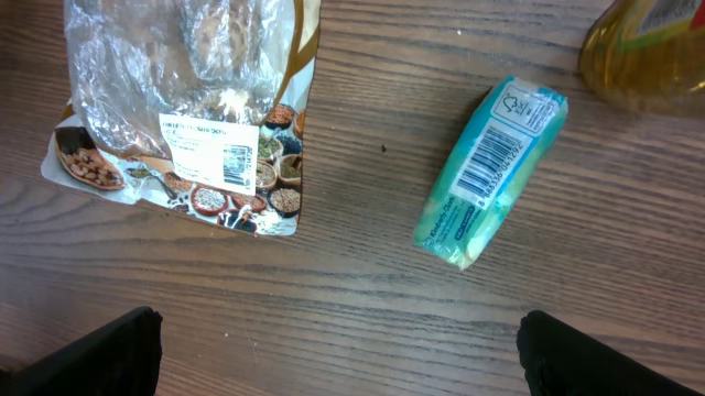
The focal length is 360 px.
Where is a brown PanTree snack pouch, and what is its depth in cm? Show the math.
Pixel: (180, 128)
Edges: (71, 94), (302, 118)
Apparent span = sqrt((302 - 71)^2 + (118 - 94)^2) = 232 px
Actual span ≈ 11.5 cm
Depth = focal length * actual span / apparent span = 360 * 11.5 / 232 = 17.8 cm
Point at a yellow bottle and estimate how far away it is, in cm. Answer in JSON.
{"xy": [642, 58], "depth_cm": 11.0}
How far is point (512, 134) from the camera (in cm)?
12.5
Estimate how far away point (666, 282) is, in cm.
17.1
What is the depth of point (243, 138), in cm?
18.8
